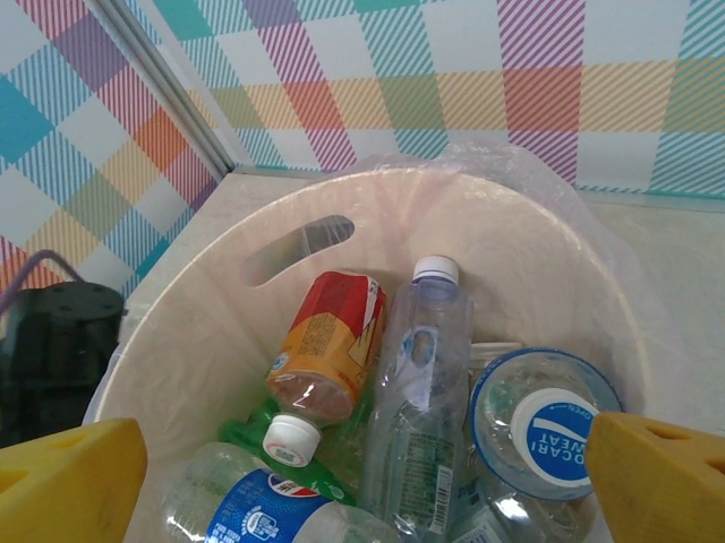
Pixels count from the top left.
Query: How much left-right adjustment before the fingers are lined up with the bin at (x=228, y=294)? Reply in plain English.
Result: Taken left-right from the claw, the bin at (x=228, y=294) is located 9.1 cm left.
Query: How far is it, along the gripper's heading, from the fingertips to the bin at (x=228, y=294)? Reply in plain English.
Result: For the fingertips to be even with the bin at (x=228, y=294), the arm must advance 19.8 cm.
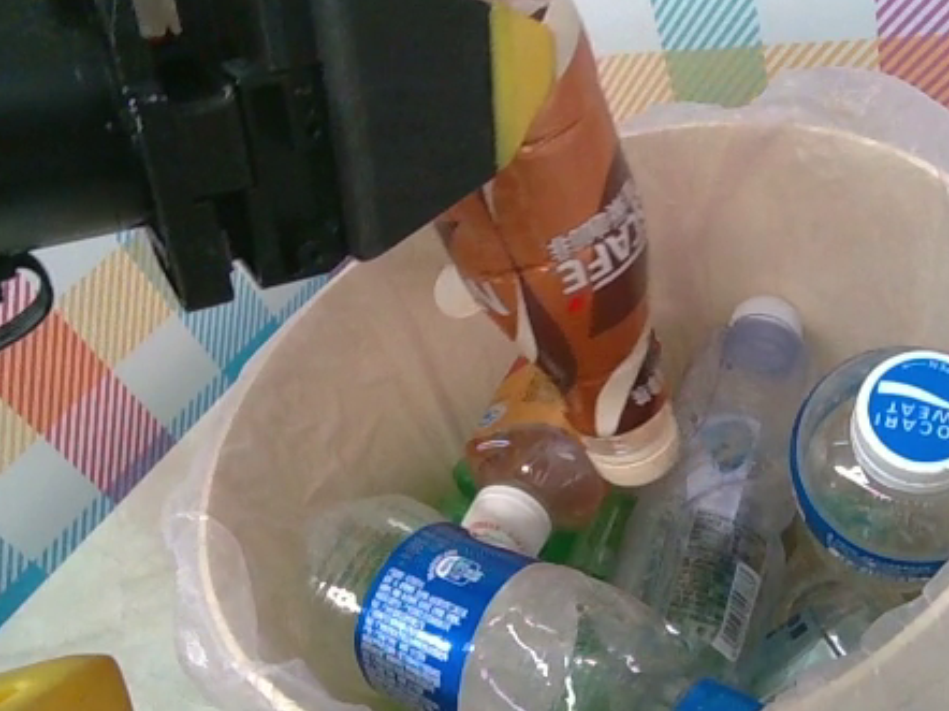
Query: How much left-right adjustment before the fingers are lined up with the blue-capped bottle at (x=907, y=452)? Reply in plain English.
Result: Taken left-right from the claw, the blue-capped bottle at (x=907, y=452) is located 8.4 cm right.
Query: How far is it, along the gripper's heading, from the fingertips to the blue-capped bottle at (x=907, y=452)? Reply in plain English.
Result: For the fingertips to be even with the blue-capped bottle at (x=907, y=452), the arm must advance 9.9 cm.
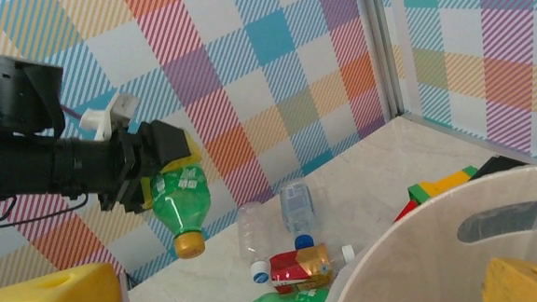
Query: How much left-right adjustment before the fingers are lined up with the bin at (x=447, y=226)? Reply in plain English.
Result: Taken left-right from the claw, the bin at (x=447, y=226) is located 10.2 cm right.
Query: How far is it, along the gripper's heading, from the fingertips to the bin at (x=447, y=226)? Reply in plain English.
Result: For the fingertips to be even with the bin at (x=447, y=226), the arm must advance 12.8 cm.
